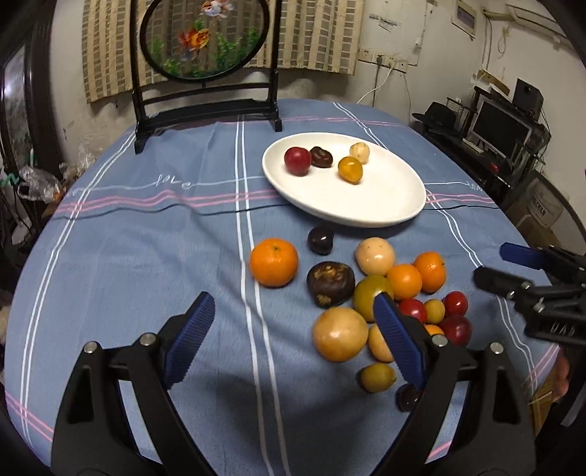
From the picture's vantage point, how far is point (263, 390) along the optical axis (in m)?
0.143

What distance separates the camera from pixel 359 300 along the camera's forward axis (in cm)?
18.5

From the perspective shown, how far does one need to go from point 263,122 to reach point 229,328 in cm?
50.8

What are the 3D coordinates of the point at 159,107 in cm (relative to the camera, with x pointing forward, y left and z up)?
(92.9, 72.4, 68.3)

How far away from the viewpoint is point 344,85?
3.422 feet

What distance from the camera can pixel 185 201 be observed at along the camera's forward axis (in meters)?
0.285

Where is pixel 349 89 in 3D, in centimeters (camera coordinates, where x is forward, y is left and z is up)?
(106.2, -32.2, 81.0)

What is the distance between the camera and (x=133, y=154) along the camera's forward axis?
39.2 cm

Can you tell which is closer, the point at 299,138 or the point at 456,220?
the point at 456,220

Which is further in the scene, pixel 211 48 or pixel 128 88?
pixel 128 88

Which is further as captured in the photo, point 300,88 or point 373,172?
point 300,88

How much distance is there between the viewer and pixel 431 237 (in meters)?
0.276

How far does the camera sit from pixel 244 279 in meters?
0.214

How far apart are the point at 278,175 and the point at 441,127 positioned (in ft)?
3.953

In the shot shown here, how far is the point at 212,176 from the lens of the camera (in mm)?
337

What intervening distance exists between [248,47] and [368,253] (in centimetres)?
51.5

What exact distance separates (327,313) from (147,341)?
0.138m
